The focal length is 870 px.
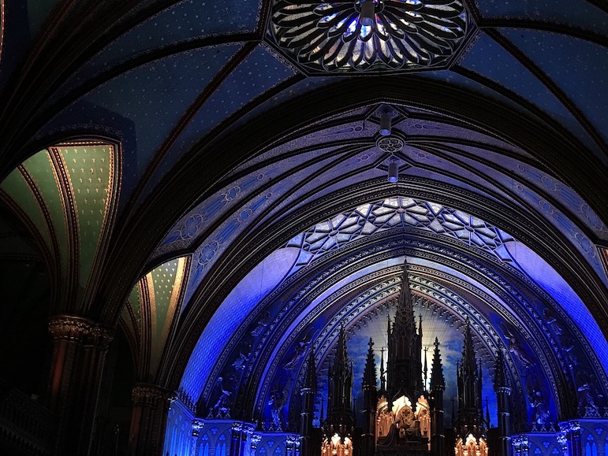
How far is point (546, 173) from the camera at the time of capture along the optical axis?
2091cm

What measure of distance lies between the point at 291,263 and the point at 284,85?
27.7 ft

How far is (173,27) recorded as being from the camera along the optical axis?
55.5 ft

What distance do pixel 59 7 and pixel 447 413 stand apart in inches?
702

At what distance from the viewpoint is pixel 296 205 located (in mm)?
24407

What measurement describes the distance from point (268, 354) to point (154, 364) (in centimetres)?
492

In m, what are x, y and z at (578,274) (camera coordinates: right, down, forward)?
(7.22, 1.22, 22.54)

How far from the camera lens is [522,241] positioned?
2356 centimetres

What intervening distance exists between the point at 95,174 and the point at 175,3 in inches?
183

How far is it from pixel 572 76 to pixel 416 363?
1167 cm

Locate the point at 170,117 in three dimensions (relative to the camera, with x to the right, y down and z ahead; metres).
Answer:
(-2.82, -2.34, 19.01)

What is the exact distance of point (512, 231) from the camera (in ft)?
77.3

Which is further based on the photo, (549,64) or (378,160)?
(378,160)

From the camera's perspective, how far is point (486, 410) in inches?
1049

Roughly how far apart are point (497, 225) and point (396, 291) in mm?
6305

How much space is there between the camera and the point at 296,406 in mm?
27231

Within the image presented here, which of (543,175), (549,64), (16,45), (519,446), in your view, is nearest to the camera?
(16,45)

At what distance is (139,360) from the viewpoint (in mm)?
23572

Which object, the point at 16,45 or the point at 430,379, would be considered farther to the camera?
the point at 430,379

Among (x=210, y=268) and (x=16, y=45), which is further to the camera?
(x=210, y=268)

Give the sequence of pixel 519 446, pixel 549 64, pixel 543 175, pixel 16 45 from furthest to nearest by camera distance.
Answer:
pixel 519 446, pixel 543 175, pixel 549 64, pixel 16 45

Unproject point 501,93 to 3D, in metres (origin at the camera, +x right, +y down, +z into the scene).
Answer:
(4.37, -2.98, 19.19)

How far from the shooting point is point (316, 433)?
2565cm
